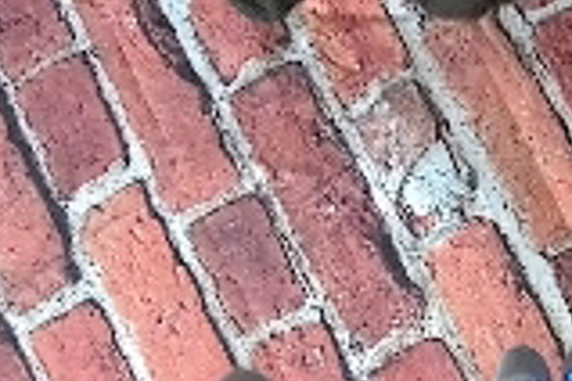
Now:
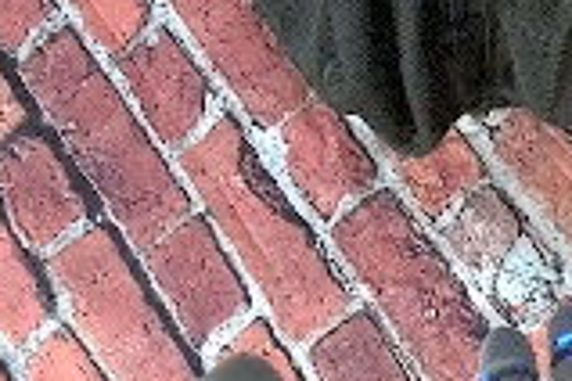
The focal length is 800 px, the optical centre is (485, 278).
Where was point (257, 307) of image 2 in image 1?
[136, 168]
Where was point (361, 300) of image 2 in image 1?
[253, 181]
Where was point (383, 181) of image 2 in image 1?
[295, 53]
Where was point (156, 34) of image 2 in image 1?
out of view
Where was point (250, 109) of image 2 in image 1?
out of view
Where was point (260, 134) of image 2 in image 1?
out of view
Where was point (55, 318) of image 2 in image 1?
out of view
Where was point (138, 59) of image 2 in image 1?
out of view
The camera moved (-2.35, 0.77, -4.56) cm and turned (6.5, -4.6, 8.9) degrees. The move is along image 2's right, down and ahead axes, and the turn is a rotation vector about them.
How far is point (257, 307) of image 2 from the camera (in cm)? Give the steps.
In image 1: (136, 168)
Lens distortion: small, but non-square pixels can throw off triangulation
Estimated depth ≈ 63.6 cm
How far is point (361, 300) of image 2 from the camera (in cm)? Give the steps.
In image 1: (253, 181)
Lens distortion: small, but non-square pixels can throw off triangulation
Estimated depth ≈ 62.2 cm
